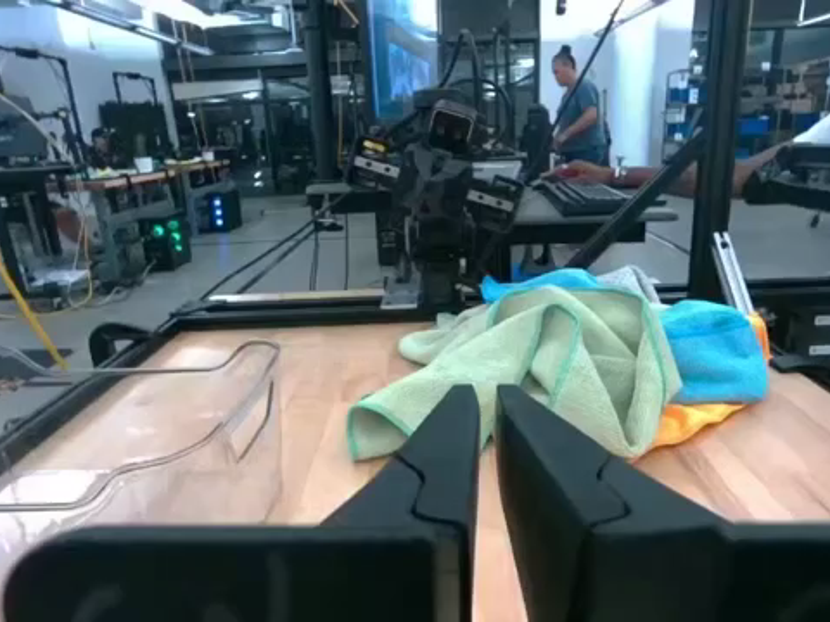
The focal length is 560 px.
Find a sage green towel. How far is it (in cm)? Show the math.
Pixel: (574, 344)
Edge pixels: (411, 373), (676, 371)
Apparent size = √((676 − 411)² + (373 − 371)²) = 265 px
True size ≈ 21.9 cm
Distance from the camera = focal length × true size ÷ apparent size = 560 × 21.9 ÷ 265 = 46.3 cm
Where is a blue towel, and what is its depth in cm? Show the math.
Pixel: (709, 330)
Edge pixels: (708, 303), (722, 402)
Apparent size = √((722 − 708)² + (402 − 303)²) = 100 px
True size ≈ 9.6 cm
Distance from the camera = focal length × true size ÷ apparent size = 560 × 9.6 ÷ 100 = 53.8 cm
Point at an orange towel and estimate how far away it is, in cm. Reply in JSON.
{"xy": [685, 420], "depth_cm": 46.4}
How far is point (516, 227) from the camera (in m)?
1.177
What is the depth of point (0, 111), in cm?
368.8
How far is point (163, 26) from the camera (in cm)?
496.6
